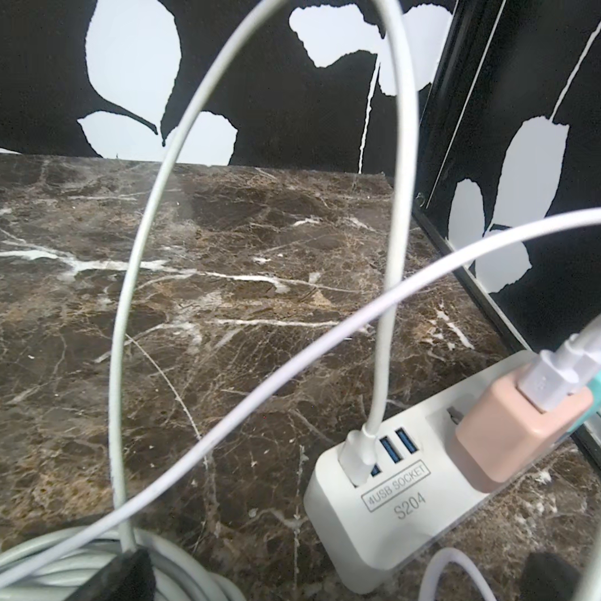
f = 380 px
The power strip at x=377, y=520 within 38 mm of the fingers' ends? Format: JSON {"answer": false}
